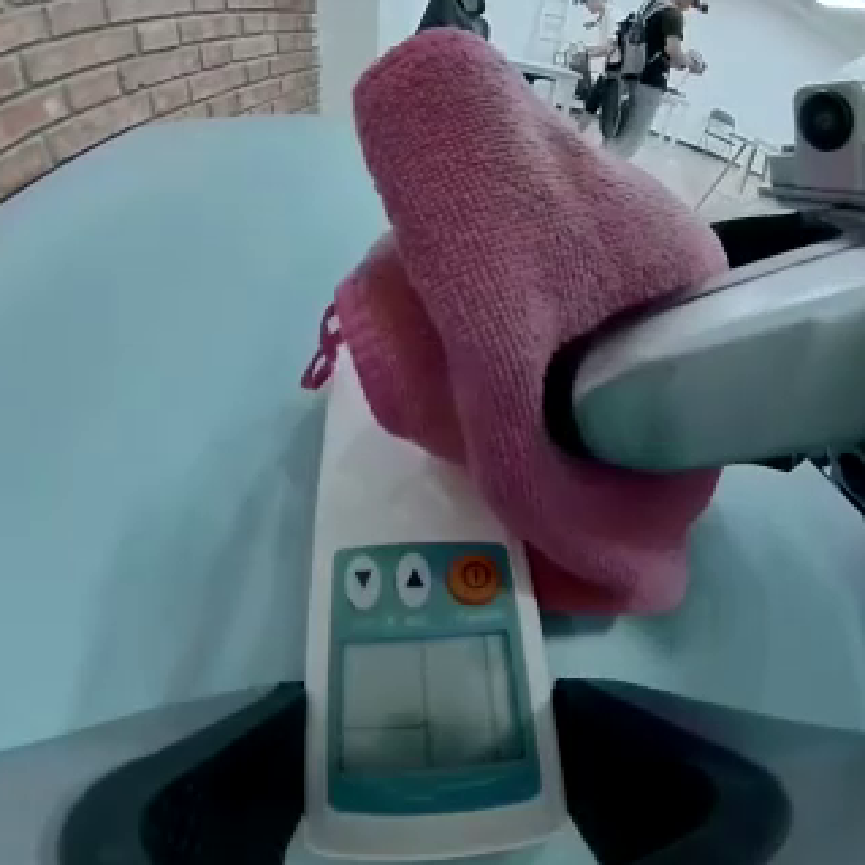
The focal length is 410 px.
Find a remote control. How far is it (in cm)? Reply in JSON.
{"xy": [421, 695], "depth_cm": 8.0}
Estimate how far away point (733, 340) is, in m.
0.051
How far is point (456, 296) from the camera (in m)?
0.061
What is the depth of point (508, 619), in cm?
8.9
